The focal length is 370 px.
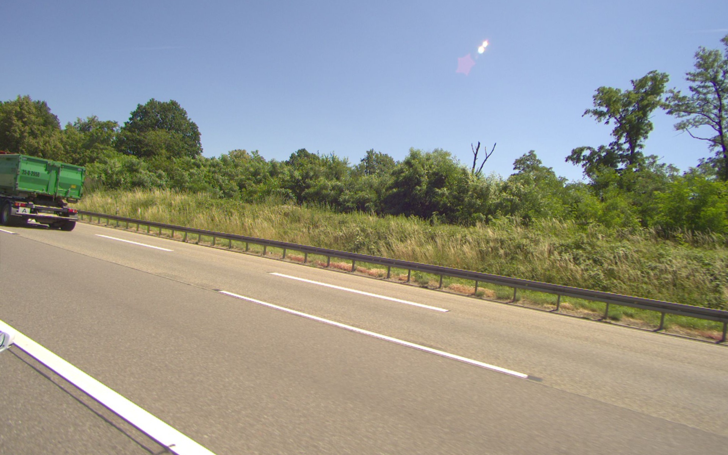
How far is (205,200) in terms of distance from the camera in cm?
2942

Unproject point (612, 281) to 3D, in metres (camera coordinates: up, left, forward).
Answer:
(-1.47, -8.73, 13.20)

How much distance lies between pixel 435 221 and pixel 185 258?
47.4 ft

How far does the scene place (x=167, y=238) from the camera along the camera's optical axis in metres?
23.1

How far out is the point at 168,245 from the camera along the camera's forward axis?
60.9 ft

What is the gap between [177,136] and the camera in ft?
211

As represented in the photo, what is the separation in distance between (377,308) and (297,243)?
42.4ft

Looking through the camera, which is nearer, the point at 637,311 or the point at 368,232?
the point at 637,311

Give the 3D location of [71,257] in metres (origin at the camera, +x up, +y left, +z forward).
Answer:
(-0.52, 7.99, 10.17)

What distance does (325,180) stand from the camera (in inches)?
1192

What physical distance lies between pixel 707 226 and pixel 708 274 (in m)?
8.74

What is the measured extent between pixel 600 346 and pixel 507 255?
8.61 m

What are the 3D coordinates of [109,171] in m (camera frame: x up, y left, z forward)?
(6.62, 26.76, 39.14)

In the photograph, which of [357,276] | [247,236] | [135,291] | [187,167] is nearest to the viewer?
[135,291]

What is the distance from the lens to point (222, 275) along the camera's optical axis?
10.6m

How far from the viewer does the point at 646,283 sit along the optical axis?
42.7 feet

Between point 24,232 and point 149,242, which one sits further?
point 149,242

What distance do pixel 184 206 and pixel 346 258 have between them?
1836cm

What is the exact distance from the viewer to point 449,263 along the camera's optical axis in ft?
51.9

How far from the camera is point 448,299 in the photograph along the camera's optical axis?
11.6m

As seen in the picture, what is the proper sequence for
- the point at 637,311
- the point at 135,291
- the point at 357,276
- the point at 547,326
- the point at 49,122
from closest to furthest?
the point at 135,291
the point at 547,326
the point at 637,311
the point at 357,276
the point at 49,122

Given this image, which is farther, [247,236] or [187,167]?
[187,167]

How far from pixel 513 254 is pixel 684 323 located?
5.79 metres
